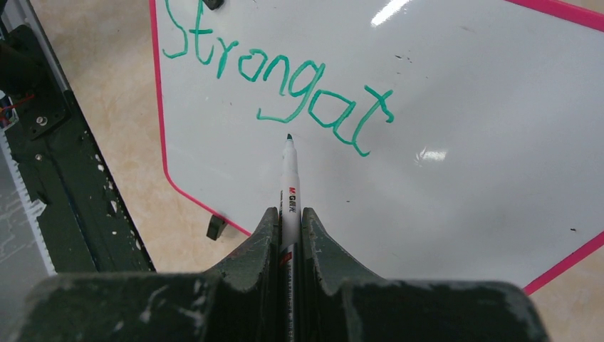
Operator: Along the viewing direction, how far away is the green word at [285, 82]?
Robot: 8.9 inches
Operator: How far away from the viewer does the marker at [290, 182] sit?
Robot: 5.9 inches
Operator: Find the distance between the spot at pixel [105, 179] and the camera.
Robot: 16.7 inches
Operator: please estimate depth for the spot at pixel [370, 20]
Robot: 6.9 inches
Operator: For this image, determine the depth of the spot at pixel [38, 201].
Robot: 16.8 inches
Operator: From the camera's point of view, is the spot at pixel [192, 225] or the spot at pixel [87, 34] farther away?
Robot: The spot at pixel [87, 34]
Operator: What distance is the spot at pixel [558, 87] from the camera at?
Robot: 5.8 inches
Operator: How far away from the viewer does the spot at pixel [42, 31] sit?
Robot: 19.6 inches
